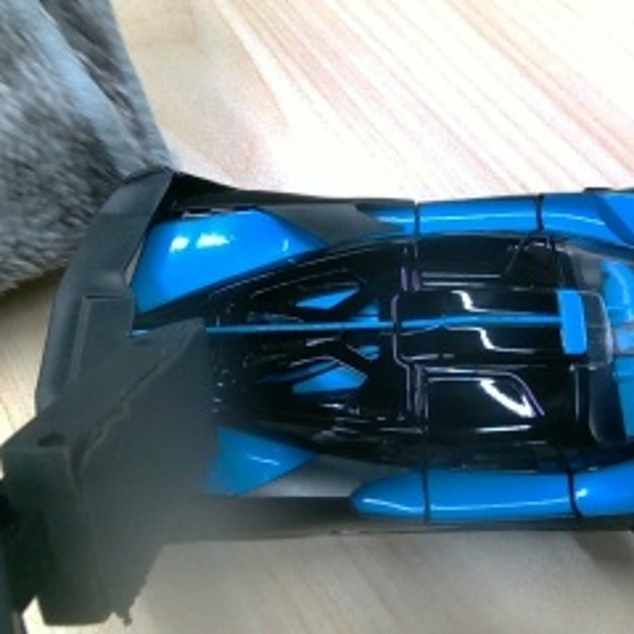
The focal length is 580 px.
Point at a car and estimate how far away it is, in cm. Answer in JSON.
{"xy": [458, 339], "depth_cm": 9.4}
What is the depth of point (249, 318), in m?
0.102
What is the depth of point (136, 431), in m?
0.063
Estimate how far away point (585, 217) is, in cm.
11.3
